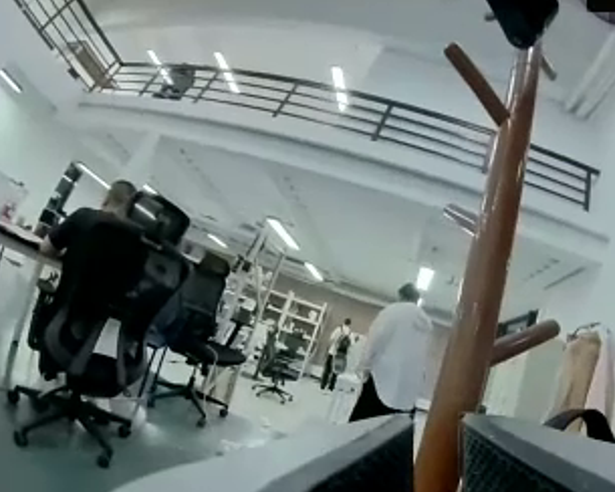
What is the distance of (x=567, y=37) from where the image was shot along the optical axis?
7.494ft

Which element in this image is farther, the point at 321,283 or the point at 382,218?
the point at 321,283

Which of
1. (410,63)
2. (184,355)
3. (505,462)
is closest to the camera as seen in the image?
(505,462)

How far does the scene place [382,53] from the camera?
144.87 inches

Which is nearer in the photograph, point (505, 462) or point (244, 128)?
point (505, 462)

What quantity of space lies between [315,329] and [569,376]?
357.4 cm

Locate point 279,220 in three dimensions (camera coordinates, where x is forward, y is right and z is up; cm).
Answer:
(469.4, -41.5, 36.7)

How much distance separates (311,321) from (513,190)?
14.987 ft

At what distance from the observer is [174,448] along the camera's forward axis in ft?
5.084

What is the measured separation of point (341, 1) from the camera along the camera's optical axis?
11.364 ft

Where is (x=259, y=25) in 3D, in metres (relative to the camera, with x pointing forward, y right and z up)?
(4.226, -0.922, 3.174)

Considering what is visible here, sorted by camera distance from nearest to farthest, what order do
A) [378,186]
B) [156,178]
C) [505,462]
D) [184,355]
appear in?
[505,462] → [184,355] → [378,186] → [156,178]

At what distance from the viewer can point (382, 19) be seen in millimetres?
3400

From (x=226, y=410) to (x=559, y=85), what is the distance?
5155 millimetres

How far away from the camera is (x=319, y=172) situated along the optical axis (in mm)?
3025

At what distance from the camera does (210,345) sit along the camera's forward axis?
227.3cm

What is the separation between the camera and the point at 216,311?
257.4 cm

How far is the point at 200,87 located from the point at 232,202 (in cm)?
164.7

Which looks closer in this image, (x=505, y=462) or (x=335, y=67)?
(x=505, y=462)

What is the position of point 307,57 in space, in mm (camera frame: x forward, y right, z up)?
(3938, -150, 2509)

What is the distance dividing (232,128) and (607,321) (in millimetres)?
4236

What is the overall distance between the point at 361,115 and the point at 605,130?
308.2 centimetres

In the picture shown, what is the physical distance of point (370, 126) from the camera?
127.71 inches
